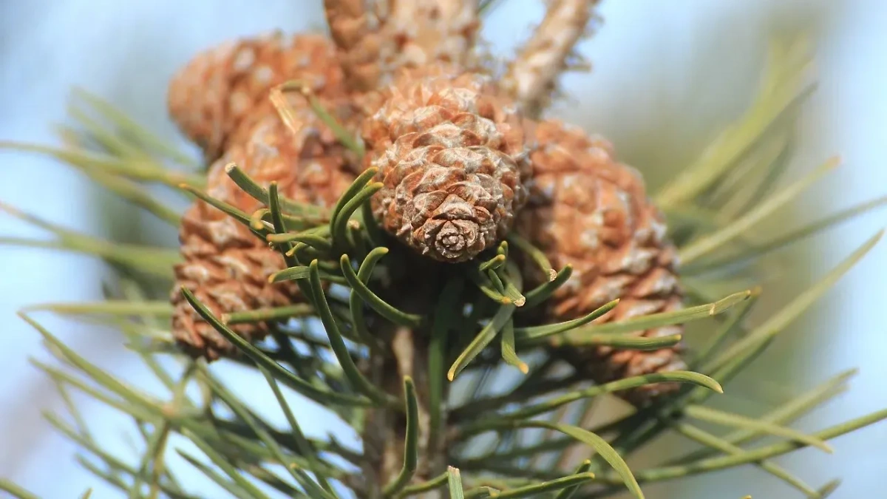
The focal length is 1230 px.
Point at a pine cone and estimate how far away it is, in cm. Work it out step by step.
Position in the image: (602, 248)
Edges: (549, 120), (656, 395)
Apparent size = sqrt((656 - 549)**2 + (395 - 120)**2) = 295 px
Real size ~ 4.6 cm
Depth = focal length * real size / apparent size = 1230 * 4.6 / 295 = 19.2 cm
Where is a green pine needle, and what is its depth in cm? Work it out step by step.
Position in the image: (408, 441)
Edges: (398, 491), (412, 378)
Apparent size = sqrt((412 - 398)**2 + (491 - 378)**2) = 114 px
Real size ~ 1.6 cm
Depth = focal length * real size / apparent size = 1230 * 1.6 / 114 = 17.3 cm
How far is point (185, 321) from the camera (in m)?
0.186
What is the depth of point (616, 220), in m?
0.191
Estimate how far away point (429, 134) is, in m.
0.169
